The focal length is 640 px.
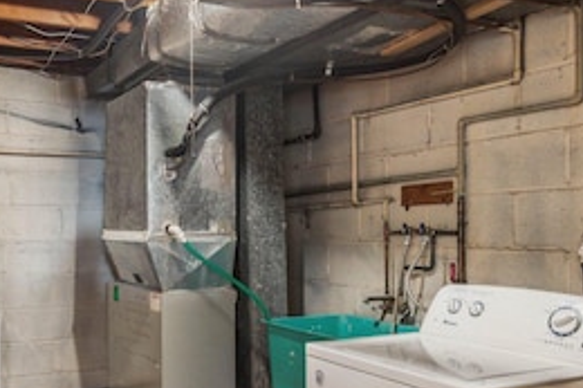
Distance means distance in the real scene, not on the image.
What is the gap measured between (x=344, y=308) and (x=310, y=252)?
0.38m

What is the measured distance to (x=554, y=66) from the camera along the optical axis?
2.37m

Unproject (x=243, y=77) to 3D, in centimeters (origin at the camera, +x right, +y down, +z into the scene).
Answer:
(-24, -52, 288)

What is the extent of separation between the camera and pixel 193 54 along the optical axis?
2.50 m

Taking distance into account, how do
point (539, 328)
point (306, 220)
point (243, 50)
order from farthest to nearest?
point (306, 220), point (243, 50), point (539, 328)

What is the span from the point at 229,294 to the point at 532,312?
1309 millimetres

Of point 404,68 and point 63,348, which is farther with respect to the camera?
point 63,348

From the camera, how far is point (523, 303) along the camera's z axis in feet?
7.09

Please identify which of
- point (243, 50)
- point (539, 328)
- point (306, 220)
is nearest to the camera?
point (539, 328)

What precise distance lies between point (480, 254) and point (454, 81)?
2.27 ft

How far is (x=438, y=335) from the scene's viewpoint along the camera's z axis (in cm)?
233

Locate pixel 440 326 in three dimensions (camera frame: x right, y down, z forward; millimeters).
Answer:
(491, 462, 2343)

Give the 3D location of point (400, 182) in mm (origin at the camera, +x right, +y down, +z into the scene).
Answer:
(443, -46, 2920)

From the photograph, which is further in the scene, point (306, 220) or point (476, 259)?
point (306, 220)

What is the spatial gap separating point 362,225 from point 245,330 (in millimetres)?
739

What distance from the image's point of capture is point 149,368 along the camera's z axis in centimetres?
282

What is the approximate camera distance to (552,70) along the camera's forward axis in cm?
238

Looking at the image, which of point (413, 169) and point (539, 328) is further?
point (413, 169)

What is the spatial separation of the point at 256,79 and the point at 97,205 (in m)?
1.54

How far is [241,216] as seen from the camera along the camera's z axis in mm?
3052

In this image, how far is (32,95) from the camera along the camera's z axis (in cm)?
363

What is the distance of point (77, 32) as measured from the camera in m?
3.14

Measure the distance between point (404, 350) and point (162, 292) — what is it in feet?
3.72
